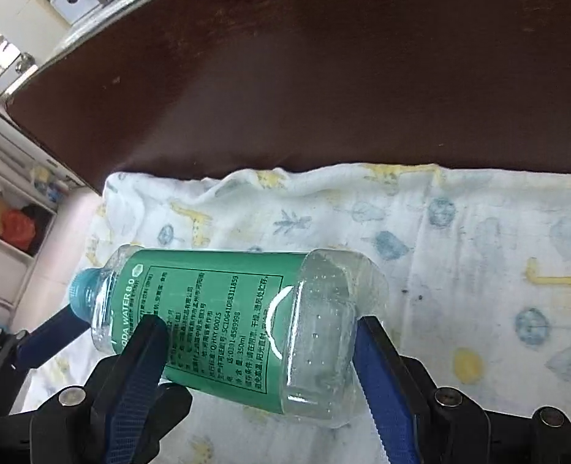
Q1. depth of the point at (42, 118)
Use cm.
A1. The point at (42, 118) sits about 28.9 centimeters away.

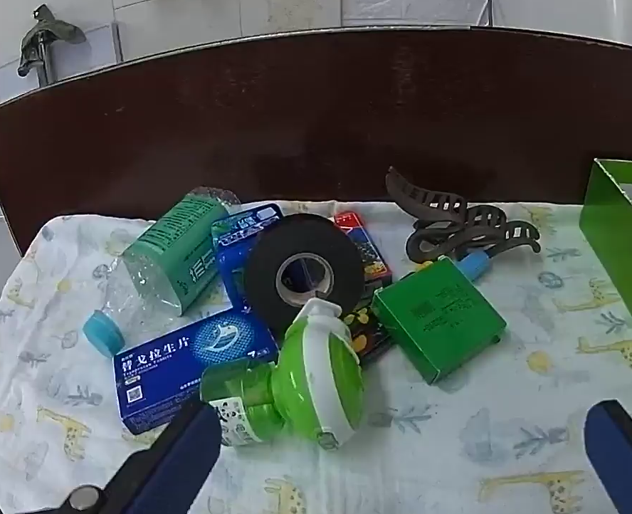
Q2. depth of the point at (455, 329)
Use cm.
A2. The point at (455, 329) sits about 23.1 centimeters away.

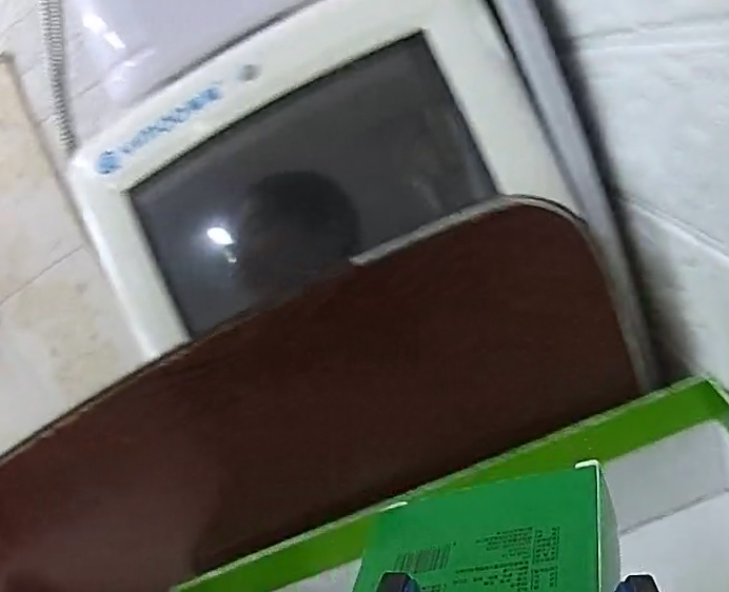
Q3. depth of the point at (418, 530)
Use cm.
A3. The point at (418, 530) sits about 12.7 centimeters away.

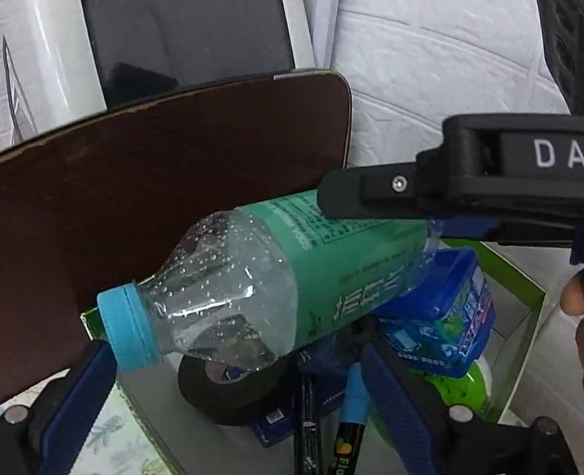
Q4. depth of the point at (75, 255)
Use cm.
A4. The point at (75, 255) sits about 14.9 centimeters away.

